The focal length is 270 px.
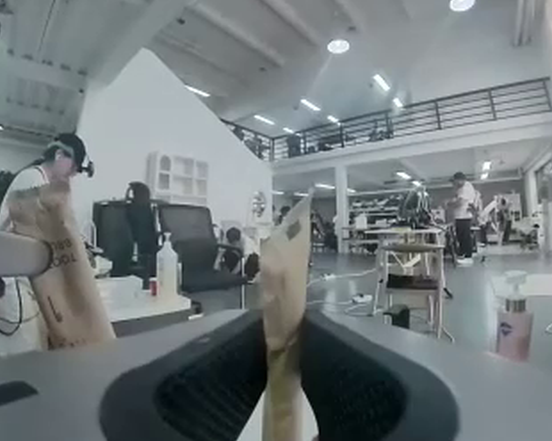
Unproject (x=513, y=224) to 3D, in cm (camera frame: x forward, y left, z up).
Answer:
(524.4, -574.5, -31.0)

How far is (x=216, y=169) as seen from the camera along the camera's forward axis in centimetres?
484.9

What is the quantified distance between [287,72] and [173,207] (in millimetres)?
6892

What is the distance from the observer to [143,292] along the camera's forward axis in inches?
52.30

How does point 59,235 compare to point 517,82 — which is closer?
point 59,235

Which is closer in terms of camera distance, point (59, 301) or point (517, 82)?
point (59, 301)

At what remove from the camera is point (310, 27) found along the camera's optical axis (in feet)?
19.275

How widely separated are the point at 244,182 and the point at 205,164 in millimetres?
1087

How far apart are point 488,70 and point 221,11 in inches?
250.94

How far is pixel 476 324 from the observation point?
5.669ft

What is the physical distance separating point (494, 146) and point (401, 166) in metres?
2.242

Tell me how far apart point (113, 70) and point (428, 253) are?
11.148ft

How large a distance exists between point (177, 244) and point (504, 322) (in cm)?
207.7

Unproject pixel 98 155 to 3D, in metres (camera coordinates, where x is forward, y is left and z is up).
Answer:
(3.101, 2.314, 0.775)

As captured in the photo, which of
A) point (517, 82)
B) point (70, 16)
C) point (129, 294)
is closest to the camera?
point (129, 294)

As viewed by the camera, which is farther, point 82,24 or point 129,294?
point 82,24

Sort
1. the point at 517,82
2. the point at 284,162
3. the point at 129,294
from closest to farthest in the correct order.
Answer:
the point at 129,294 → the point at 517,82 → the point at 284,162

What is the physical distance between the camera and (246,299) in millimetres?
2963

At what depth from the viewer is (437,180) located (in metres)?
6.222

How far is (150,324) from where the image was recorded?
3.437 feet

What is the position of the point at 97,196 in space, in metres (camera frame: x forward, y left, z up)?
(3.035, 2.230, 0.239)

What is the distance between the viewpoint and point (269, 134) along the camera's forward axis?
8691 millimetres

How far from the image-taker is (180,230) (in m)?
2.145
